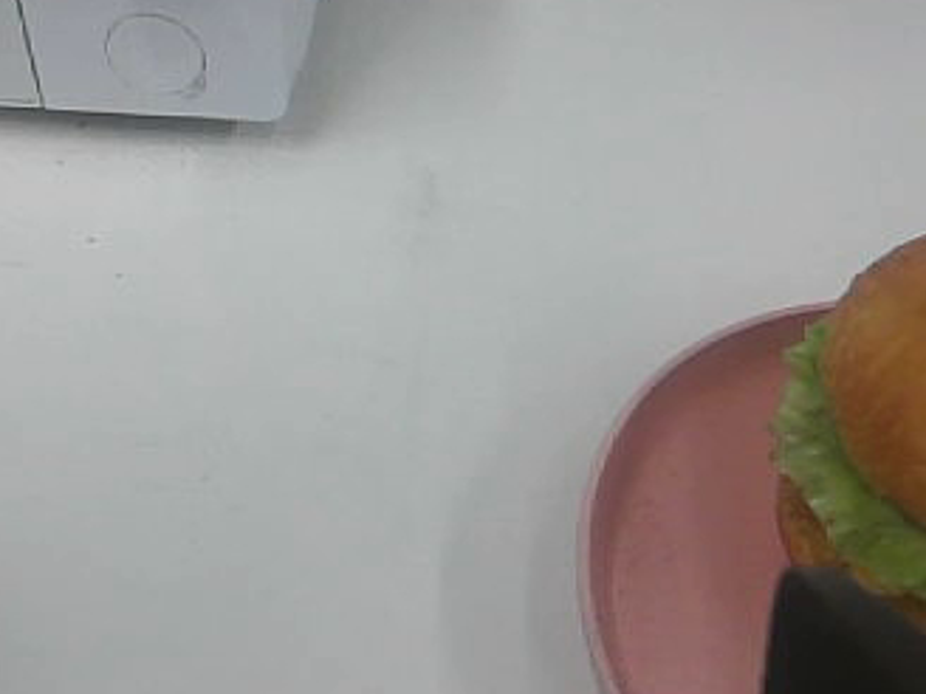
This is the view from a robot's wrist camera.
Versus the small round button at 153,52, is the pink plate at 681,554 further right or further left in the image?
right
If the gripper moves 20 cm straight forward, do its fingertips overshoot the position level with the small round button? (yes/no)
no
Should the small round button go down or up in the frame in order to reach the pink plate at 681,554?
down
